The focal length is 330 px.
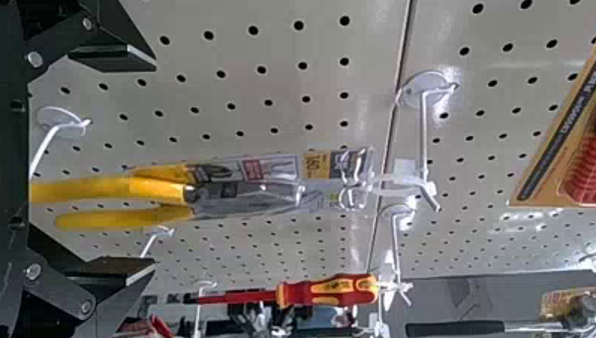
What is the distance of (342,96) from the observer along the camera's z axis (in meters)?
0.25

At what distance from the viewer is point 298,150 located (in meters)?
0.30

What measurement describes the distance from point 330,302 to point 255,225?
0.413ft

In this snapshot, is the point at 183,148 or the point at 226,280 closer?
the point at 183,148

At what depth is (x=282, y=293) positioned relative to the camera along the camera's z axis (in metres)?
0.34

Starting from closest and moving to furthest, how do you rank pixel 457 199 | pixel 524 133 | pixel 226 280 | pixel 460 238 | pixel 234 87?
1. pixel 234 87
2. pixel 524 133
3. pixel 457 199
4. pixel 460 238
5. pixel 226 280

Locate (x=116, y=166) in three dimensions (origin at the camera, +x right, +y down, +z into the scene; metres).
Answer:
(-0.171, -0.002, 0.305)

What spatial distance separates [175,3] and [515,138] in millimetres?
296

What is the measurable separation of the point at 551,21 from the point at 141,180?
0.895 ft

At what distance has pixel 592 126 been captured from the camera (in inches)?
10.95

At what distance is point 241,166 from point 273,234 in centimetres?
24.8

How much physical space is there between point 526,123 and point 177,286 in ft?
1.79

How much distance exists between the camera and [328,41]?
214 mm

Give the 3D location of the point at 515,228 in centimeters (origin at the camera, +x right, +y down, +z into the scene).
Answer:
(28.9, 7.9, 42.5)

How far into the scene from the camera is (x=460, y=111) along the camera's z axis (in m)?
0.26

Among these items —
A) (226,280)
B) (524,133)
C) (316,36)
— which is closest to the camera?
(316,36)

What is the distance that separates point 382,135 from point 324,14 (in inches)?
4.81

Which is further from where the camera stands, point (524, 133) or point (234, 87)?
point (524, 133)

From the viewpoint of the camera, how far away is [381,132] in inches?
11.05

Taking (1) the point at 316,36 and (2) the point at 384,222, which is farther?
(2) the point at 384,222

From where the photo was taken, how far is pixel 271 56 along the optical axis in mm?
222

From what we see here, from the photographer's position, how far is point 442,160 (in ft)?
1.02

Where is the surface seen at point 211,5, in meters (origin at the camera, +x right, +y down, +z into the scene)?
(-0.052, -0.100, 0.194)
